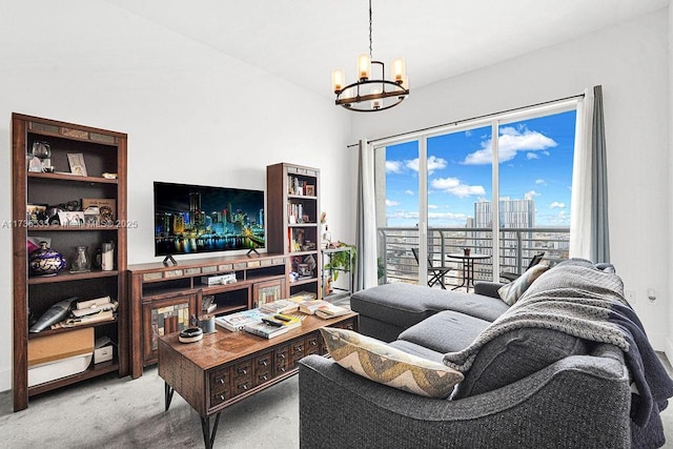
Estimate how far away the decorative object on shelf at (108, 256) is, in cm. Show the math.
Edges: (107, 242), (107, 271)
Real size ≈ 21.2 cm
Size in pixels = 271 - 242 = 29 px
Focal length ≈ 320 px
Distance from the camera = focal length * real size / size in pixels = 320 * 21.2 / 29 = 233.9 cm
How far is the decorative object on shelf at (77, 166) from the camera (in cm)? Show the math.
Edges: (74, 152), (79, 176)
Real size ≈ 16.9 cm
Size in pixels = sqrt((79 - 74)^2 + (176 - 152)^2) = 25 px
Distance from the camera = focal length * real size / size in pixels = 320 * 16.9 / 25 = 216.3 cm
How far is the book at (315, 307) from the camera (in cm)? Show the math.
Edges: (298, 307), (328, 304)
Real size ≈ 22.5 cm
Size in pixels = sqrt((328 - 298)^2 + (307 - 304)^2) = 30 px
Distance from the camera = focal length * real size / size in pixels = 320 * 22.5 / 30 = 240.0 cm
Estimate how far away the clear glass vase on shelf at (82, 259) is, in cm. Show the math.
Edges: (80, 245), (80, 272)
Real size ≈ 19.8 cm
Size in pixels = 272 - 245 = 27 px
Distance from the camera = focal length * real size / size in pixels = 320 * 19.8 / 27 = 234.7 cm
